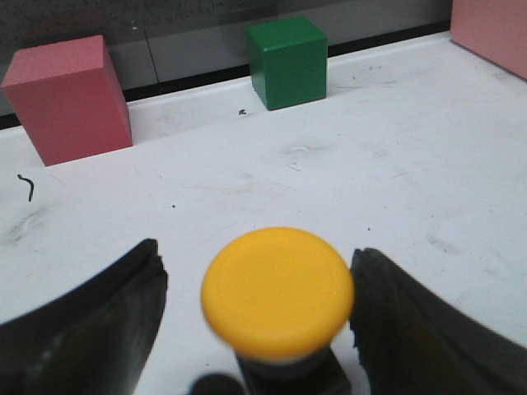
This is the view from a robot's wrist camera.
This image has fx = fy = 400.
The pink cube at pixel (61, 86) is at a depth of 24.8 cm.
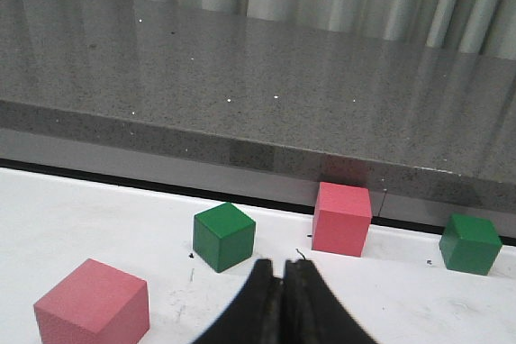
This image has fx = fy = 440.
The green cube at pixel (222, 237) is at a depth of 44.3 cm.
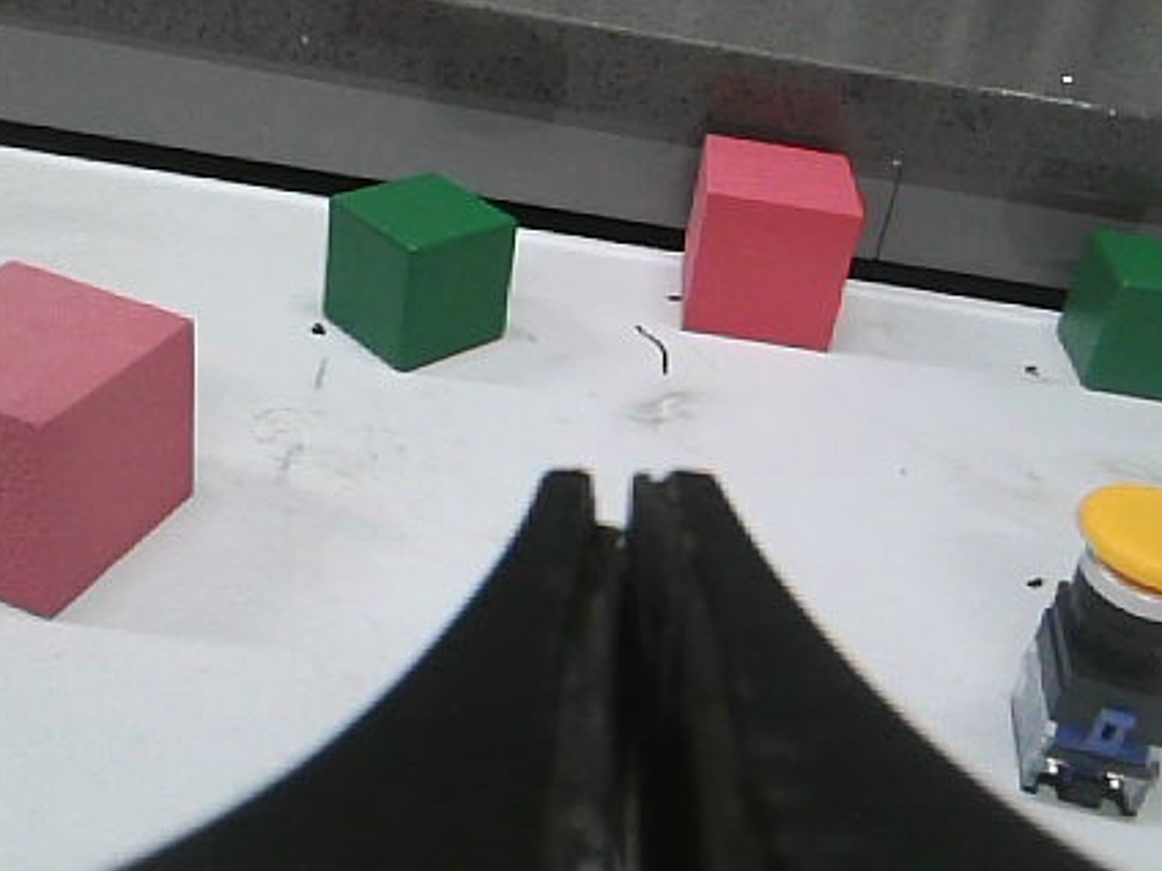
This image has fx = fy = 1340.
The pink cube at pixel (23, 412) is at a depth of 31.7 cm.
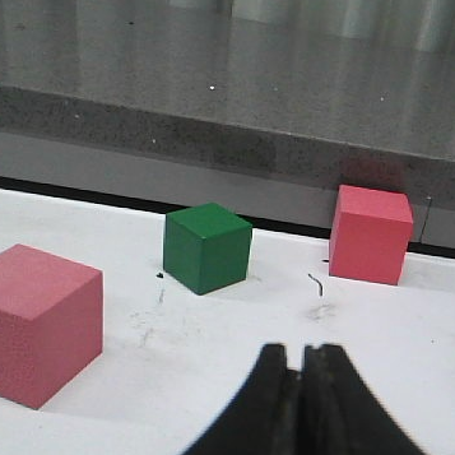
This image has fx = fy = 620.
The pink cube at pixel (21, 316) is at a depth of 31.6 cm.
